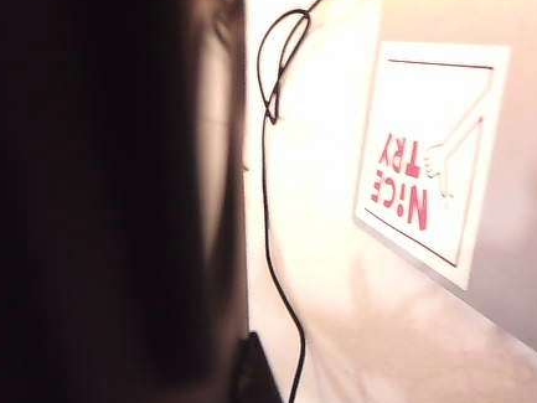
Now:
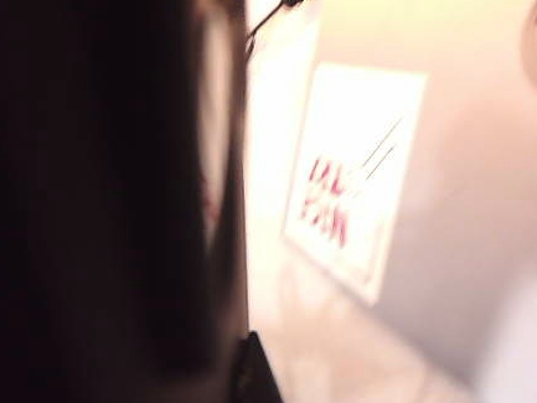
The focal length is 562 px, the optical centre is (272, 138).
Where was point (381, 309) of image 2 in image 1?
[474, 294]
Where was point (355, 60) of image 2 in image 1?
[427, 32]
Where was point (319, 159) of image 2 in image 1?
[391, 137]
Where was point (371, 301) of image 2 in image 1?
[461, 286]
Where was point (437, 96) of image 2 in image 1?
[527, 64]
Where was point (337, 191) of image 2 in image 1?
[414, 170]
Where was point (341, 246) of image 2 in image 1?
[422, 227]
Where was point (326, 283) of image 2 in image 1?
[406, 268]
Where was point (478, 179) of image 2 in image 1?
out of view
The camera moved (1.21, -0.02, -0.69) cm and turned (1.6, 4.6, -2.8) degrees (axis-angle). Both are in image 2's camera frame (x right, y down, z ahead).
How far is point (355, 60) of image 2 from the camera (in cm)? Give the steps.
In image 1: (427, 32)
Lens distortion: small
Without the rotation = (427, 32) rotated by (-1.6, -4.6, 2.8) degrees = (383, 56)
Parallax in x = 383 - 355 = 28 px
Pixels from centre = 383 - 272 = 111 px
Depth = (focal length * move right - pixels from centre * move ahead) / parallax = (562 * 1.21 - 111 * (-0.69)) / 28 = (680.02 - (-76.59)) / 28 = 756.61 / 28 = 27.0 cm
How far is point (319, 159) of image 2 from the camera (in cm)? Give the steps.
In image 1: (391, 137)
Lens distortion: small
Without the rotation = (391, 137) rotated by (-1.6, -4.6, 2.8) degrees = (344, 157)
Parallax in x = 344 - 319 = 25 px
Pixels from centre = 344 - 272 = 72 px
Depth = (focal length * move right - pixels from centre * move ahead) / parallax = (562 * 1.21 - 72 * (-0.69)) / 25 = (680.02 - (-49.68)) / 25 = 729.7 / 25 = 29.2 cm
